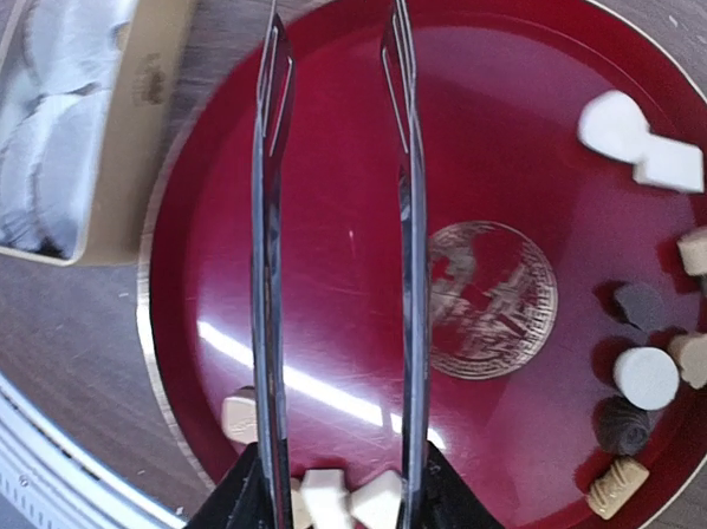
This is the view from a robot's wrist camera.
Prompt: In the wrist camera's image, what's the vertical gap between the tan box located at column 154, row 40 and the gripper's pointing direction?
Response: Up: 0.114 m.

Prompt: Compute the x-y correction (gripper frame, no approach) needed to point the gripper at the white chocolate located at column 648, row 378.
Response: Right: 0.138 m, then down: 0.022 m.

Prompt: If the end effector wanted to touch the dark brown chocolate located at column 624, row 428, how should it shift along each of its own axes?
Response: Right: 0.130 m, then down: 0.044 m, then forward: 0.029 m.

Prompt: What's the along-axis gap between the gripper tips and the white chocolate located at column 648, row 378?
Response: ~0.037 m.

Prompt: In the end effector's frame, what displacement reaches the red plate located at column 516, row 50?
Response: Right: 0.085 m, then up: 0.107 m, then forward: 0.126 m.

